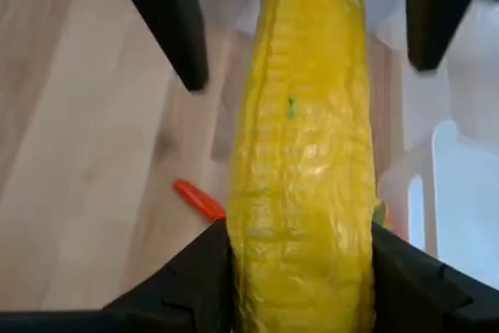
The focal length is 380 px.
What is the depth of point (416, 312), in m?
0.071
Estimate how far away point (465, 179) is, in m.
0.342
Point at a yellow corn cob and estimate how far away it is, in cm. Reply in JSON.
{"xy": [301, 204], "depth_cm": 8.2}
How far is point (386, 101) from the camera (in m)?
0.364
